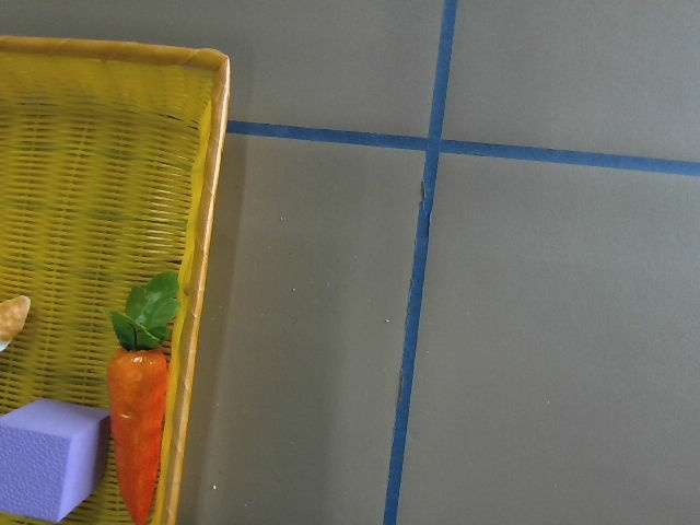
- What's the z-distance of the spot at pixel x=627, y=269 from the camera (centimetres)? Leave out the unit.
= 38.3
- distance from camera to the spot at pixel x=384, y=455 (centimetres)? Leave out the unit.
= 39.6
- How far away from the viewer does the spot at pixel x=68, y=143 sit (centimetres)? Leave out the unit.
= 40.7
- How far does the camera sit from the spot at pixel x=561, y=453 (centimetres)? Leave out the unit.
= 38.7
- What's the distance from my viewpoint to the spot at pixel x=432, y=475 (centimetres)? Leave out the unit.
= 39.4
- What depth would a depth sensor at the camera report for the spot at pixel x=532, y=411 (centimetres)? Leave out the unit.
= 38.8
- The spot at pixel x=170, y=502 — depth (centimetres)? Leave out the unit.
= 34.4
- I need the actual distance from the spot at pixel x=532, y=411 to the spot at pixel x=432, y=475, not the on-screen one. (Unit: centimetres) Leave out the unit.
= 9.1
